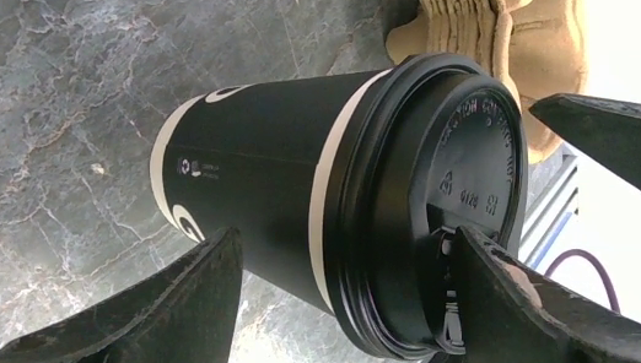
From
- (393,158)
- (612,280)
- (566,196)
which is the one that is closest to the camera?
(393,158)

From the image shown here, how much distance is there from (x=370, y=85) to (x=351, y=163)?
0.023 meters

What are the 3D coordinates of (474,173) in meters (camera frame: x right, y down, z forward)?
(0.044, -0.002, 0.150)

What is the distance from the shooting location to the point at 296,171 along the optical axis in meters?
0.136

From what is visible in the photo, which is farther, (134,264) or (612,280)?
(612,280)

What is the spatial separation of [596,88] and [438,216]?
1.643 ft

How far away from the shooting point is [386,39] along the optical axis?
0.985 ft

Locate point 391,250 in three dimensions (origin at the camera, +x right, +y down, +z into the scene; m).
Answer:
(0.017, 0.016, 0.123)

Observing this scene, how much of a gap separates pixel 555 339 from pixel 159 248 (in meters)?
0.168

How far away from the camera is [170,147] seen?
0.627 feet

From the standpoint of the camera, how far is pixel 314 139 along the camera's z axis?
13.4 cm

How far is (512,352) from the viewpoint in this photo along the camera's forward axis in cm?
9.3

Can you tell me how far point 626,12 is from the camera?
0.497m

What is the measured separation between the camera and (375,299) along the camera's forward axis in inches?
5.13

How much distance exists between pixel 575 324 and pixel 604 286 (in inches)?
26.64

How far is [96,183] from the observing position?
19.0cm

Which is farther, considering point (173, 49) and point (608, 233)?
point (608, 233)

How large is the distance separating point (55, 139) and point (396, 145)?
0.117 m

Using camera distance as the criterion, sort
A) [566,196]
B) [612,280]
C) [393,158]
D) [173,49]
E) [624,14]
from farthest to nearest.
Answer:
[612,280]
[566,196]
[624,14]
[173,49]
[393,158]

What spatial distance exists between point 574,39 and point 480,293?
24.4 cm

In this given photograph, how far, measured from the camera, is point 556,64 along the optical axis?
31.1 cm

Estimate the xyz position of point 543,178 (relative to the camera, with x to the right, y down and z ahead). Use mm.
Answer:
(231, -3, 535)

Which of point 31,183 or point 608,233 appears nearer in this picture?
point 31,183
